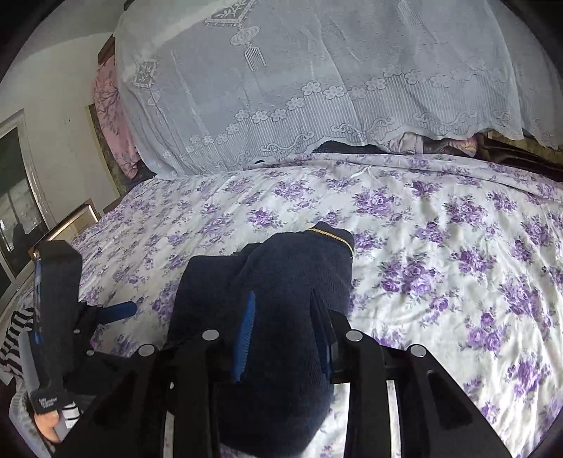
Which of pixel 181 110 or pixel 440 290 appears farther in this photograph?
pixel 181 110

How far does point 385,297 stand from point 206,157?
2.442ft

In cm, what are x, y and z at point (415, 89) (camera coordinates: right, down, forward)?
(29.9, -34.1, 33.3)

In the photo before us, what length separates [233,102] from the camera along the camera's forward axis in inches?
21.77

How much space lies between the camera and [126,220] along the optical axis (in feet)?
1.903

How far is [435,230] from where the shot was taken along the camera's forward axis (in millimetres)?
246

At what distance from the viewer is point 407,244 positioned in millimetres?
243

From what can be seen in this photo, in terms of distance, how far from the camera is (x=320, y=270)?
189 mm

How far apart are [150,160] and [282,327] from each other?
1.055 m

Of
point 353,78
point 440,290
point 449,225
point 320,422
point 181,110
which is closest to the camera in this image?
point 320,422

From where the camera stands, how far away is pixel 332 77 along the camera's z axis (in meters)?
0.424

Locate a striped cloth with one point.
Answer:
(14, 338)

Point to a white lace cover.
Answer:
[317, 88]

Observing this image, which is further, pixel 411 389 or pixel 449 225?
pixel 449 225

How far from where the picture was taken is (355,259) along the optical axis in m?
0.251

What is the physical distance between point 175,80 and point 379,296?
848 mm

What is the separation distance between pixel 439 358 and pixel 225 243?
0.302m

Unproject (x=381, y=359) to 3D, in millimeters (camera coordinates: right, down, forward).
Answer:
(34, 42, 62)

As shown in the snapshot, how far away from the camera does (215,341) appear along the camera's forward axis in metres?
0.073
